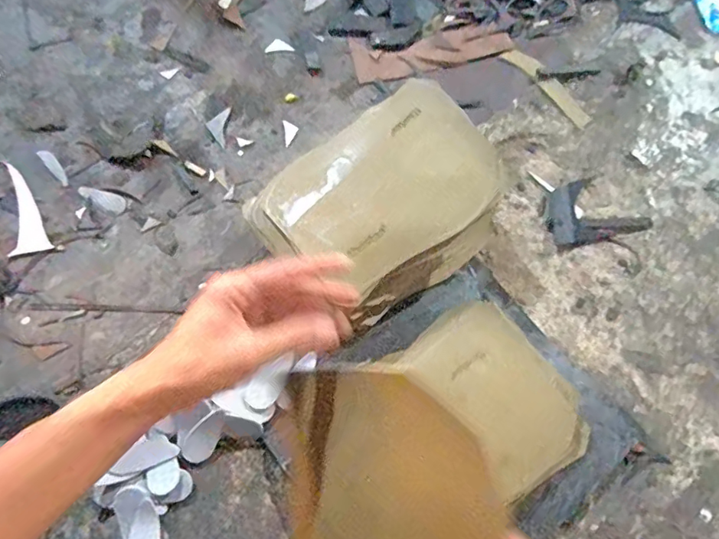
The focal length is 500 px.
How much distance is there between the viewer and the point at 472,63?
800mm

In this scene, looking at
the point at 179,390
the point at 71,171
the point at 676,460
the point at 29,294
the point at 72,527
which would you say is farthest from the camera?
the point at 71,171

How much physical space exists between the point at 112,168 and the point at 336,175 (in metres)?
0.38

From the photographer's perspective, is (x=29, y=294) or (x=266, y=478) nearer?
(x=266, y=478)

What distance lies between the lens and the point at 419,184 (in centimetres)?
55.3

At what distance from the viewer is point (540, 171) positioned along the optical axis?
2.343 feet

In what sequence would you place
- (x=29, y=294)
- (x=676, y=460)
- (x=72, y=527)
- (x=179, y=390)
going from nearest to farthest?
(x=179, y=390) < (x=72, y=527) < (x=676, y=460) < (x=29, y=294)

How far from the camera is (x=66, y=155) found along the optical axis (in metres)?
0.73

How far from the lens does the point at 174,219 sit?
0.70 metres

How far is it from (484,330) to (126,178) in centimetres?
54.6

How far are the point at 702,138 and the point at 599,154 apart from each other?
0.523 feet

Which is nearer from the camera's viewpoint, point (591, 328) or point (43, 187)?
point (591, 328)

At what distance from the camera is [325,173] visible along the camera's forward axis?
22.22 inches

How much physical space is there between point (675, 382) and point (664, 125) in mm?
380

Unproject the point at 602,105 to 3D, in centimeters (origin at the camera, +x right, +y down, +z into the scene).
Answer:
(36.1, -24.4, 74.4)

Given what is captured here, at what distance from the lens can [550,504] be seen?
0.55m

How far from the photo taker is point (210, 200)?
717 mm

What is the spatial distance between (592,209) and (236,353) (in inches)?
22.19

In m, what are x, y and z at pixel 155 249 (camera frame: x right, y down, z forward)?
(-0.273, -0.027, 0.672)

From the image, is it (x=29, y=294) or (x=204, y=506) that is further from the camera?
(x=29, y=294)

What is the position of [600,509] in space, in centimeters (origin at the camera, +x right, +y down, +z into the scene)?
(26.6, 26.5, 55.4)

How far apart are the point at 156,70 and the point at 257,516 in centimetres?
66.8

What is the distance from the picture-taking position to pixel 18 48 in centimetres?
78.7
